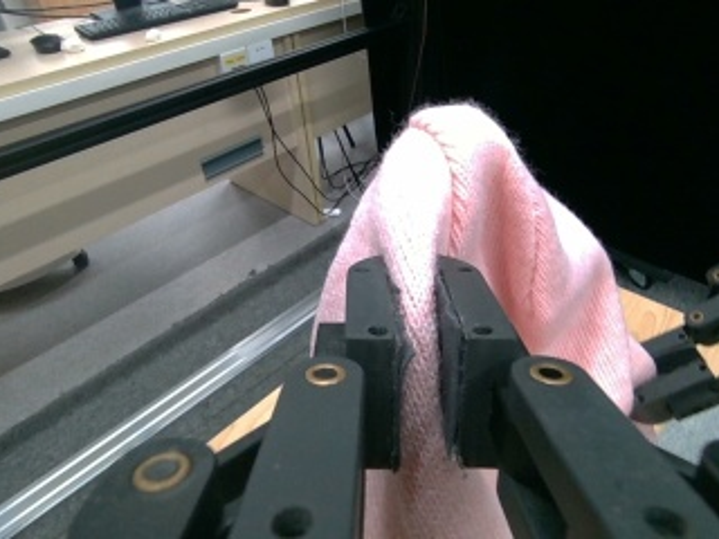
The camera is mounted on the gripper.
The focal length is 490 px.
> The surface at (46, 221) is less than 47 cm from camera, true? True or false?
False
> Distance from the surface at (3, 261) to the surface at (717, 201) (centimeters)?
164 cm
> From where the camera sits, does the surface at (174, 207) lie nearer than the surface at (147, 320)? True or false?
False
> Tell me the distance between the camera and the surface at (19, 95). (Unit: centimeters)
96 cm
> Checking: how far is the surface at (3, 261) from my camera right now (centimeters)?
112 cm
